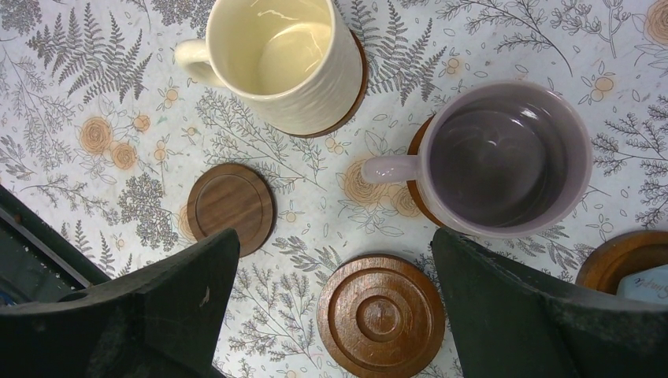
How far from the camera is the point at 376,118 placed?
30.1 cm

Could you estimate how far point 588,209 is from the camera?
27.0 cm

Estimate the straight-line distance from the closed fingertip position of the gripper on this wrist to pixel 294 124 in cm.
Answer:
14.0

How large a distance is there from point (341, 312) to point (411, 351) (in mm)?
67

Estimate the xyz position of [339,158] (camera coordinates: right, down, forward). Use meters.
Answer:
(0.002, -0.031, 0.308)

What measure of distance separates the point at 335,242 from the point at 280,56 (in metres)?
0.173

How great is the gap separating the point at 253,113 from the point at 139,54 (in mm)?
142

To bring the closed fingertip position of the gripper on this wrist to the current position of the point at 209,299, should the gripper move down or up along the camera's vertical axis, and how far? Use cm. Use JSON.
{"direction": "down", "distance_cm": 1.8}

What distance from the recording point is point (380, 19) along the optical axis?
0.984 feet

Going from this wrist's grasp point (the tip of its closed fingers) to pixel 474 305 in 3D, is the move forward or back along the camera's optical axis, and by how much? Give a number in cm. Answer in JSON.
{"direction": "back", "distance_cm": 4.4}

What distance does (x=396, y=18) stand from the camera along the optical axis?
29.7cm

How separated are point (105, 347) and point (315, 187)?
25.1cm

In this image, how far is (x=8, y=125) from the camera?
0.378 meters

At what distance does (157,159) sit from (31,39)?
20.8 centimetres

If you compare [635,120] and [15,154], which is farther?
[15,154]

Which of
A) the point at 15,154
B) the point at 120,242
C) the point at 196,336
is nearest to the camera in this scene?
the point at 196,336

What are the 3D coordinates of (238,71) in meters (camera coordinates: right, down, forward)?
(-0.076, -0.094, 0.261)

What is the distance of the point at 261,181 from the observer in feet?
1.033

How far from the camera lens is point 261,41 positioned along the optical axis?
28.9cm

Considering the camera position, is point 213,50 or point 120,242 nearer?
point 213,50

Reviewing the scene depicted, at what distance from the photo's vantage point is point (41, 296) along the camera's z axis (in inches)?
14.55

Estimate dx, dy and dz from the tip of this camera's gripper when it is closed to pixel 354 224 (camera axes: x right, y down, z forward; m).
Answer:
(0.017, 0.010, 0.156)

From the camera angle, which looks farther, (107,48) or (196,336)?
(107,48)

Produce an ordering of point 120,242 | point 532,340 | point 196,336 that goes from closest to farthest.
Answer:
point 532,340, point 196,336, point 120,242

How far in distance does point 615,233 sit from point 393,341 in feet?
0.650

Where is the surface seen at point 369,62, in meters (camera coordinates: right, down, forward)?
(0.029, -0.116, 0.302)

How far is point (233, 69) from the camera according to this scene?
25.2 cm
